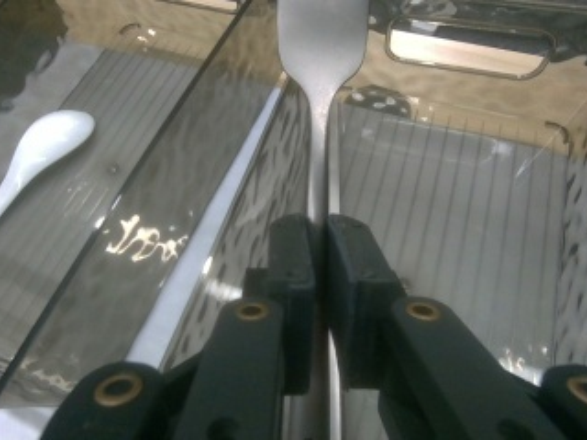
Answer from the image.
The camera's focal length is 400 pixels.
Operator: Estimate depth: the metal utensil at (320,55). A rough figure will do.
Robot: 13 cm
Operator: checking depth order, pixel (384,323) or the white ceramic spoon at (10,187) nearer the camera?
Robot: Pixel (384,323)
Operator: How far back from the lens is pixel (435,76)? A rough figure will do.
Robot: 25 cm
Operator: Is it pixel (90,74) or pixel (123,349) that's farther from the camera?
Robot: Pixel (90,74)
